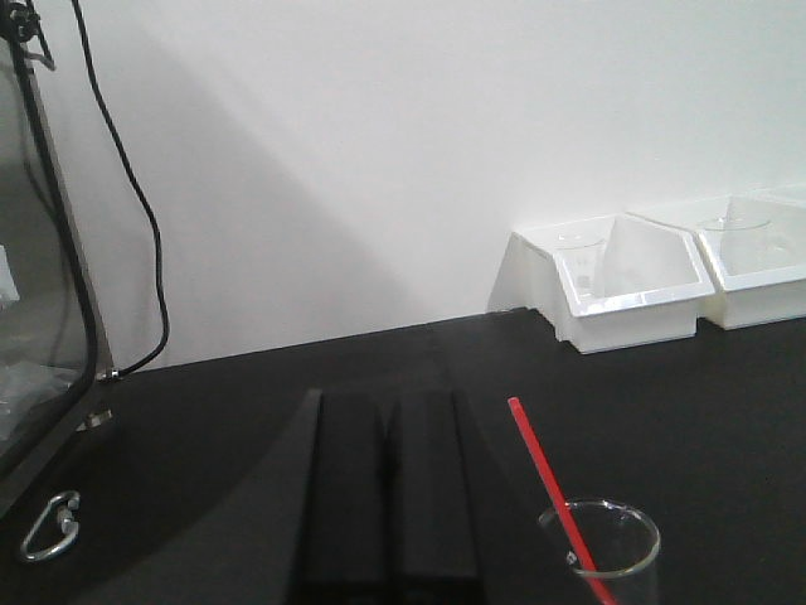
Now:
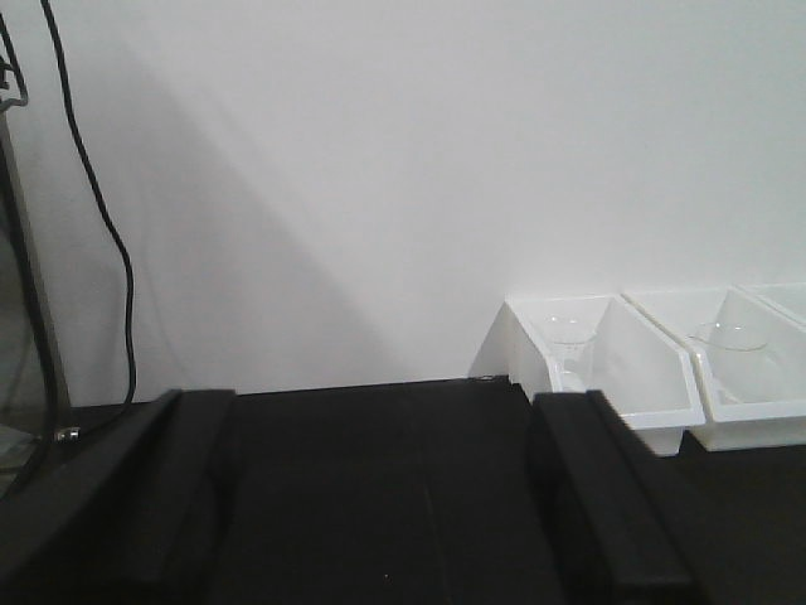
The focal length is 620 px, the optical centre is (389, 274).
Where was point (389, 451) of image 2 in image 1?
[414, 367]
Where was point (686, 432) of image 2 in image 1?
[702, 319]
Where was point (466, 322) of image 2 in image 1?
[478, 256]
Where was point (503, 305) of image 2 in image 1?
[511, 236]
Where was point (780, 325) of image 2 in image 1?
[781, 210]
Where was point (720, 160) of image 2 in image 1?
[701, 70]
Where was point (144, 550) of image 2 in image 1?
on the gripper
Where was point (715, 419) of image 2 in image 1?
[725, 288]
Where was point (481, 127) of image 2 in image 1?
[468, 63]
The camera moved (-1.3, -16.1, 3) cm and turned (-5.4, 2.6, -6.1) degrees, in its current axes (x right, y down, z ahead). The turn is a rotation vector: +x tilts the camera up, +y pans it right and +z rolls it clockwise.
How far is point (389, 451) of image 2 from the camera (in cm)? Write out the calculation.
Same point in image 1: (414, 367)
Lens distortion: small
Corrected for the turn = (414, 367) rotated by (5.4, -2.6, 6.1) degrees = (379, 309)
Parallax in y = 309 - 451 = -142 px
Pixels from centre = 309 - 274 = 35 px
Depth = (focal length * move down - pixels from centre * move ahead) / parallax = (620 * (-16.1) - 35 * 3) / (-142) = (-9982 - 105) / (-142) = -10087 / (-142) = 71.0 cm
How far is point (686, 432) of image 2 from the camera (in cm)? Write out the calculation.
Same point in image 1: (702, 319)
Lens distortion: small
Corrected for the turn = (702, 319) rotated by (5.4, -2.6, 6.1) degrees = (663, 291)
Parallax in y = 291 - 432 = -141 px
Pixels from centre = 291 - 274 = 17 px
Depth = (focal length * move down - pixels from centre * move ahead) / parallax = (620 * (-16.1) - 17 * 3) / (-141) = (-9982 - 51) / (-141) = -10033 / (-141) = 71.2 cm
